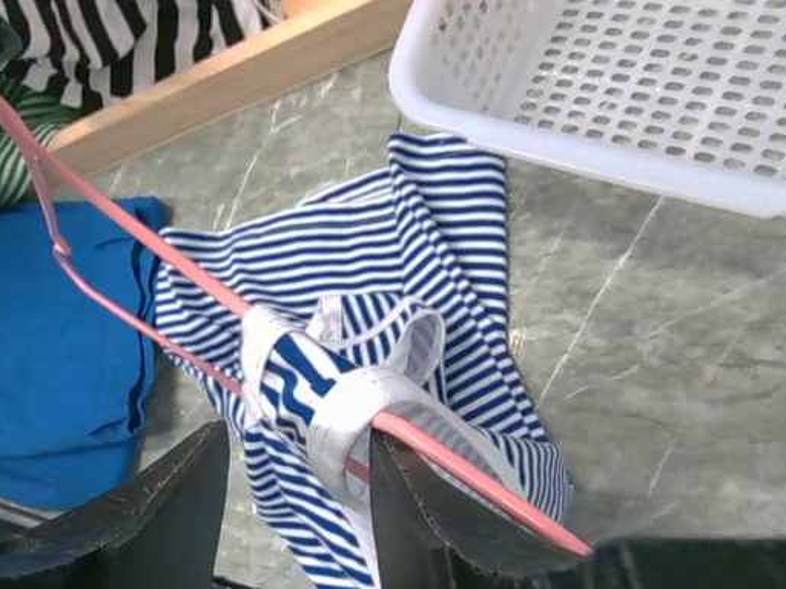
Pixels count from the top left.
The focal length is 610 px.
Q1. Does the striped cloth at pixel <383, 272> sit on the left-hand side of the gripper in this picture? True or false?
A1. False

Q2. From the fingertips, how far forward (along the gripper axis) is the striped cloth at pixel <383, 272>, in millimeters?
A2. About 246 mm

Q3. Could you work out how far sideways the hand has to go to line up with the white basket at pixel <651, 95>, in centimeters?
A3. Right 20.8 cm

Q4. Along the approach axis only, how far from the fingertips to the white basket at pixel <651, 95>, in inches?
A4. About 11.1 in

